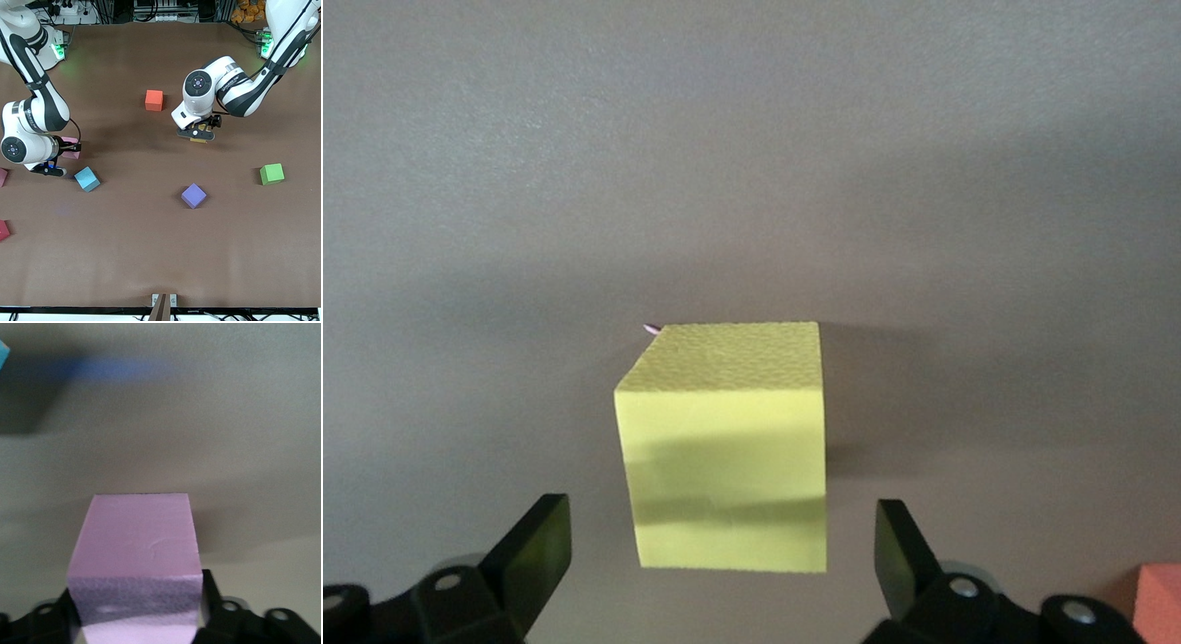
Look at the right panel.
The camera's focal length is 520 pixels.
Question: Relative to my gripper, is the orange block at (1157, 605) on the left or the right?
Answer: It's right for the orange block at (1157, 605).

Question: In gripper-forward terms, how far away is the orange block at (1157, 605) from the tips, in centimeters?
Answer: 3.9 cm ahead.

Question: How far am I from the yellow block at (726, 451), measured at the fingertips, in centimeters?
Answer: Distance is 3.3 cm.

